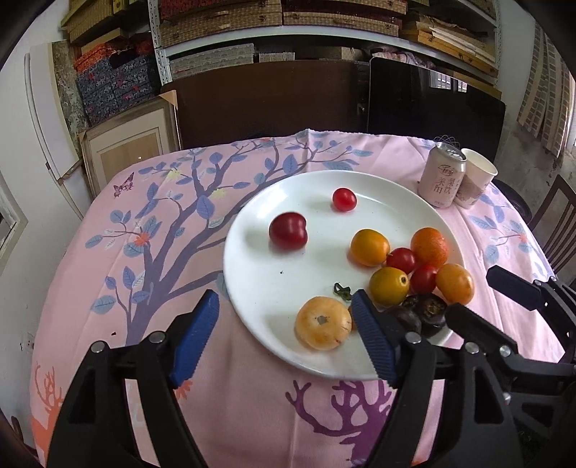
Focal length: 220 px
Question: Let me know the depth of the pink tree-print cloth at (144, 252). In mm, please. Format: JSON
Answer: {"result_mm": 253}

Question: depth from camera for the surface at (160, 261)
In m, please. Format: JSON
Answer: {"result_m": 0.243}

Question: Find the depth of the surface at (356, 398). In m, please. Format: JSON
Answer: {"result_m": 0.140}

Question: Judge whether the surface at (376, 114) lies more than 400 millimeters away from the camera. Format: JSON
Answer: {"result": true}

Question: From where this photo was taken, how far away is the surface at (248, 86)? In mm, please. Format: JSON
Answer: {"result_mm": 789}

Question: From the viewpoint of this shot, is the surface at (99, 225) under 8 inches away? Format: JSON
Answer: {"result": false}

